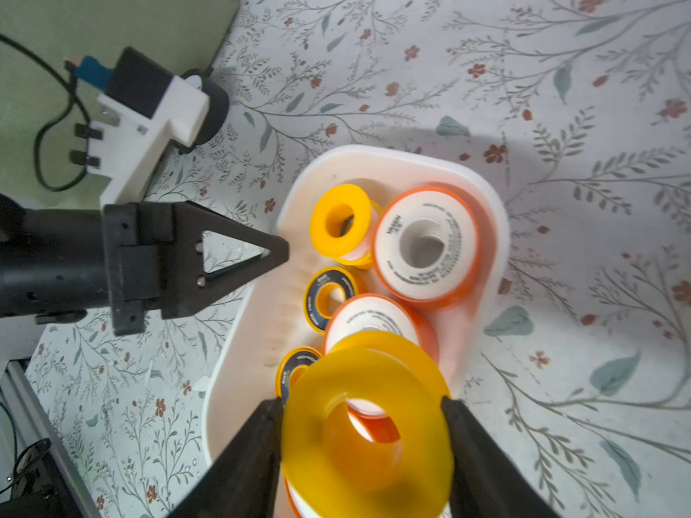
What camera-frame translation would place the orange sealing tape spool at <426, 243> exactly where the small yellow sealing tape spool at <334, 277> is (left/right, up/down, forward/back)? Report lengths in metres.
left: 0.067, down: 0.025 and forward: 0.036
Suppose the fingers open to 0.03 meters. Is the orange sealing tape spool at <426, 243> too wide to slip between them?
yep
